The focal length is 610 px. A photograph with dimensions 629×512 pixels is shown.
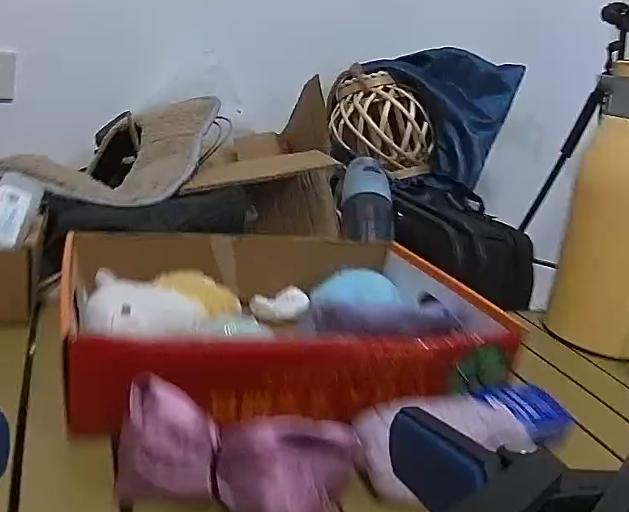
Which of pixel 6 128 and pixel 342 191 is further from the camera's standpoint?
pixel 6 128

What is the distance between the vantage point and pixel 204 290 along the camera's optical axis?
452 millimetres

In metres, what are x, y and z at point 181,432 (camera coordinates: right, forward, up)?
(-0.065, 0.290, -0.089)

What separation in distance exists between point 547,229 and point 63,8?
1.198 meters

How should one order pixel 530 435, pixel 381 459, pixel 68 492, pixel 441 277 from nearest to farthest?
pixel 68 492 < pixel 381 459 < pixel 530 435 < pixel 441 277

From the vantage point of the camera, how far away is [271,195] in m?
0.759

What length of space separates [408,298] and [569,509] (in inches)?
19.68

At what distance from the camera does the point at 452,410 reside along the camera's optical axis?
35.5 cm

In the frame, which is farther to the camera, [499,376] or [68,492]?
[499,376]

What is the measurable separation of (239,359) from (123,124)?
1.859 ft

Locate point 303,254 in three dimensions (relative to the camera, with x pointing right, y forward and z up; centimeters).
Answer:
(-1.1, 59.5, 0.2)

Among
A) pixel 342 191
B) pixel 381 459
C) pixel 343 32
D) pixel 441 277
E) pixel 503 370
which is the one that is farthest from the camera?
pixel 343 32

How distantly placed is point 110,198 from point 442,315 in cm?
36.0

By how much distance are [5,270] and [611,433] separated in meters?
0.515

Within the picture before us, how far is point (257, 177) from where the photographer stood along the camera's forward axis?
0.667 meters

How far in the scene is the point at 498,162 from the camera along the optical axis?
4.405 ft

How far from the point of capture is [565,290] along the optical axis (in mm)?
626

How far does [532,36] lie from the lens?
129.3cm

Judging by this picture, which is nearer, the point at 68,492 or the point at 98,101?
the point at 68,492

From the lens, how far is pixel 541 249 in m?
1.443

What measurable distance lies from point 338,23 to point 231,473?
39.58 inches

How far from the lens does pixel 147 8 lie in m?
0.979

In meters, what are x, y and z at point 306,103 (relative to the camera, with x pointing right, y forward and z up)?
(-0.007, 0.852, 0.218)
